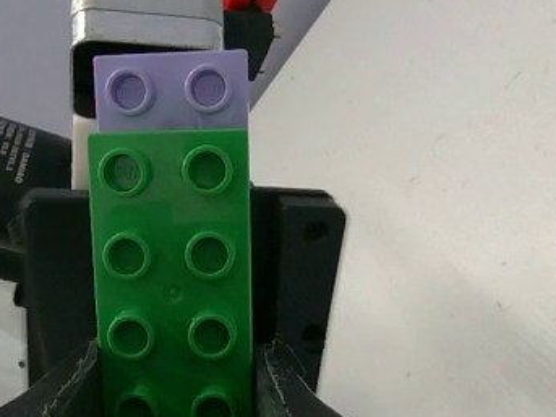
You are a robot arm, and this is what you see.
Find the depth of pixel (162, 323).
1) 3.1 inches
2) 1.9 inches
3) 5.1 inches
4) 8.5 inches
3)
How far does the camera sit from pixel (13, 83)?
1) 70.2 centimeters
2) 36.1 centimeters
1)
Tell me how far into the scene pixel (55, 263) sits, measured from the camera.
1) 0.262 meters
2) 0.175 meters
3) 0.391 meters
2)
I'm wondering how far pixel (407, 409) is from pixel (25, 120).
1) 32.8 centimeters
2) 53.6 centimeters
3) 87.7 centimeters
2)
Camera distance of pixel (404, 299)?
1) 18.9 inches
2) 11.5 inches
1)
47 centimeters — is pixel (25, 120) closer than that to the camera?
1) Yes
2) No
2)
